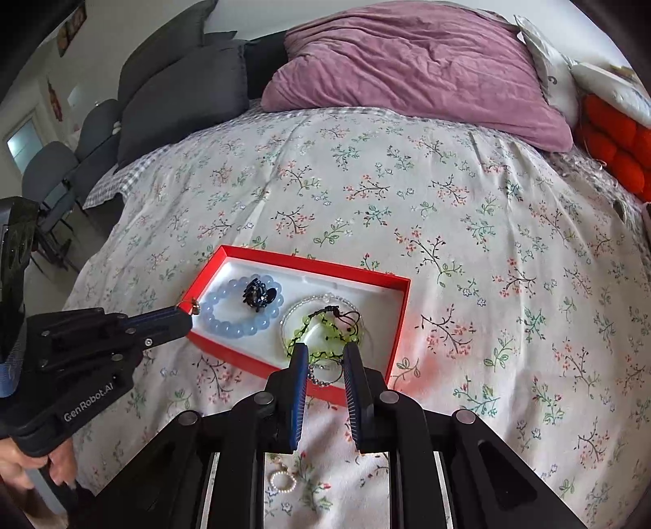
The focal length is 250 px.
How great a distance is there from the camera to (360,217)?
0.287m

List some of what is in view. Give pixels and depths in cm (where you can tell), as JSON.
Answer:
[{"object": "blue bead bracelet", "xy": [231, 322]}, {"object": "small gold earring", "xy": [195, 305], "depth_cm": 19.7}, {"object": "bead chain", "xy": [326, 377]}, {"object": "black hair clip", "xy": [258, 294], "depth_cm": 19.1}, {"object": "red jewelry box", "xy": [397, 326]}, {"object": "small pearl ring", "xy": [282, 482]}]

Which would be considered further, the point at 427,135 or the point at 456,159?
the point at 427,135

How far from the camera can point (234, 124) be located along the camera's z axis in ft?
1.774

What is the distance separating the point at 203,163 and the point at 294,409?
518 mm

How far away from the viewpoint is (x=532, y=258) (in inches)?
8.67

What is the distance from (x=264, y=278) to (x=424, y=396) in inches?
6.49

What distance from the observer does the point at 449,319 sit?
210 millimetres

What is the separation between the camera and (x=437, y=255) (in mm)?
247

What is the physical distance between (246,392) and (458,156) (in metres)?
0.406

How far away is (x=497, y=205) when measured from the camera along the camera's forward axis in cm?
26.7

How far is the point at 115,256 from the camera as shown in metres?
0.368

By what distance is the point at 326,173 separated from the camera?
1.101 feet

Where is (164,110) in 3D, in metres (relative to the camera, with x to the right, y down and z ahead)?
(-0.550, -0.601, 0.561)

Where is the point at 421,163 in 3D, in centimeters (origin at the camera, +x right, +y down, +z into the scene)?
(13.6, -17.6, 31.2)

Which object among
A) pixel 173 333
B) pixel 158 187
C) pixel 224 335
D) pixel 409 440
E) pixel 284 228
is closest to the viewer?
pixel 409 440

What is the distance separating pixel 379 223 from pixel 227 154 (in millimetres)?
339

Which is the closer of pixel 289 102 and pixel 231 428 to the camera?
pixel 231 428
